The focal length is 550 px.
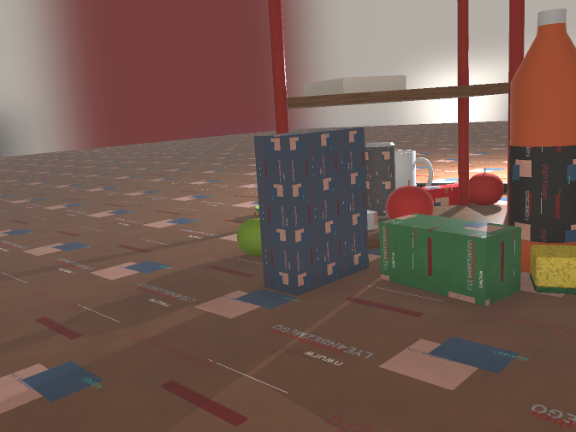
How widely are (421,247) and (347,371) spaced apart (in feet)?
0.74

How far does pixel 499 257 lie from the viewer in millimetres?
587

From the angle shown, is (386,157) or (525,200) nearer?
(525,200)

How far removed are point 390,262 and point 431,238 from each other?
0.237 feet

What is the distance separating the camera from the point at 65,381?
46.0 cm

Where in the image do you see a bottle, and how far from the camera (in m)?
[550, 139], 0.643 m

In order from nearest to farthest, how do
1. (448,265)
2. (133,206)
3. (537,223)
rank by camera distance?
(448,265)
(537,223)
(133,206)

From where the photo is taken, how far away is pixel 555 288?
0.61 metres

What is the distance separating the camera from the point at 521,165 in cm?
67.1

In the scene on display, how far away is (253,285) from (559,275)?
0.35 m

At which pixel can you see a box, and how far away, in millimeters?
(355,85), 823 millimeters

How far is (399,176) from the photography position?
1181 millimetres

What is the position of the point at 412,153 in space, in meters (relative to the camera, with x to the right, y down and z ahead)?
(0.267, -0.135, 1.185)

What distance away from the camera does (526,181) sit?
668 mm

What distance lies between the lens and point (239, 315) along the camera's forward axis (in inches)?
23.39

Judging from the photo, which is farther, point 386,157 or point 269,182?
point 386,157

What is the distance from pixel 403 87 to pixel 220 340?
0.53 metres

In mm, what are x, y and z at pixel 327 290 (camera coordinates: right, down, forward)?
(47, 90, 660)

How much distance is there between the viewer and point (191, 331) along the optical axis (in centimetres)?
55.6
